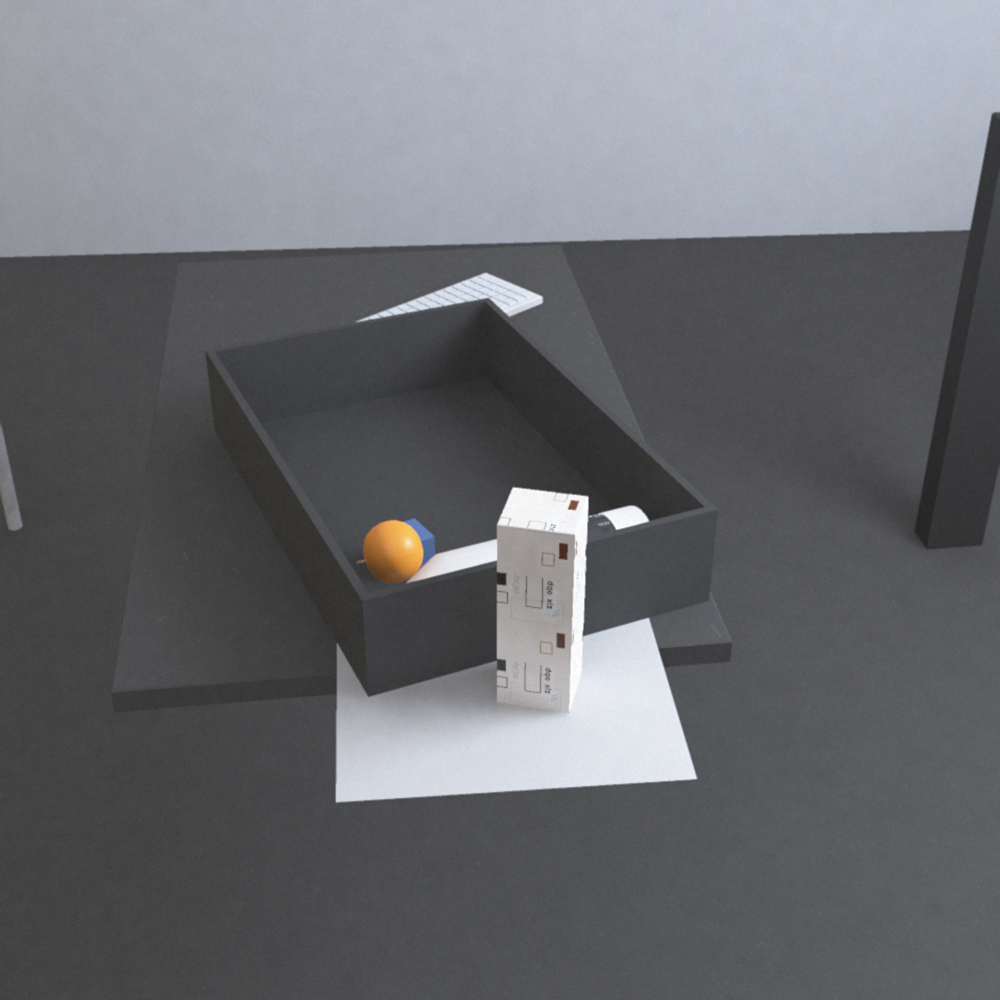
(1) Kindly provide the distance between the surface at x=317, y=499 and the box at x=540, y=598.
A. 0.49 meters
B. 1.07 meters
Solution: A
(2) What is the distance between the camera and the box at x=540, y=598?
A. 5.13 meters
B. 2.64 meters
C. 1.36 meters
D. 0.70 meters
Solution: C
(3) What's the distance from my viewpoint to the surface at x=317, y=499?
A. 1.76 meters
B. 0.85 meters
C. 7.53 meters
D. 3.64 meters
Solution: A
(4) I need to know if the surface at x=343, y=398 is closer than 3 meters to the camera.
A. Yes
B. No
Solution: A
